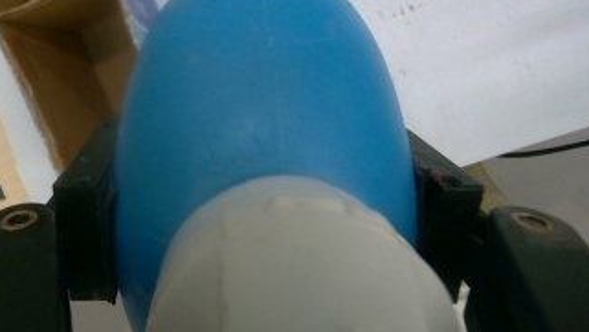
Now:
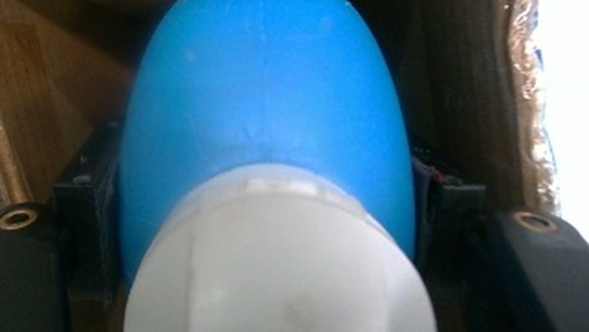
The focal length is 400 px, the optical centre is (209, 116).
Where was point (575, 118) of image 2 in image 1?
hidden
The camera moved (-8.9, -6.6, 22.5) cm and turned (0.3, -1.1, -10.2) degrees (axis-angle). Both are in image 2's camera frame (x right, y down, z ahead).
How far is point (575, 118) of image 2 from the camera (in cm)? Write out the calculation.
Same point in image 1: hidden, so can't triangulate
Depth ≈ 21.1 cm
